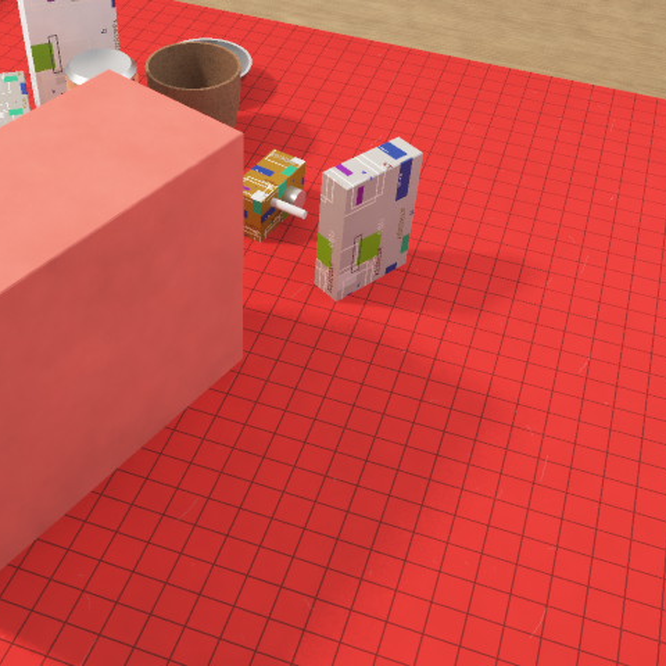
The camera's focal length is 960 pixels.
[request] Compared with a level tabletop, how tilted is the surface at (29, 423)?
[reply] 90°.
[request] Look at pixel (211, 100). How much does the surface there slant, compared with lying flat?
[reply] 89°.
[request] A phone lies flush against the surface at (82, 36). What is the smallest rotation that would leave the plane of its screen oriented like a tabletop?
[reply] 90°.
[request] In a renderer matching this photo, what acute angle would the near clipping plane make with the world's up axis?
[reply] 45°.
